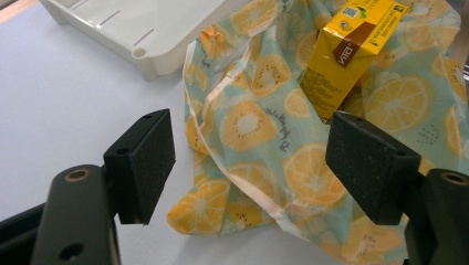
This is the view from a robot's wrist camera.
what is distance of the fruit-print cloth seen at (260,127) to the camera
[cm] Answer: It's about 17.0 centimetres away.
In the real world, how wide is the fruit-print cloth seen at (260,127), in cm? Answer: I'd say 3.8 centimetres.
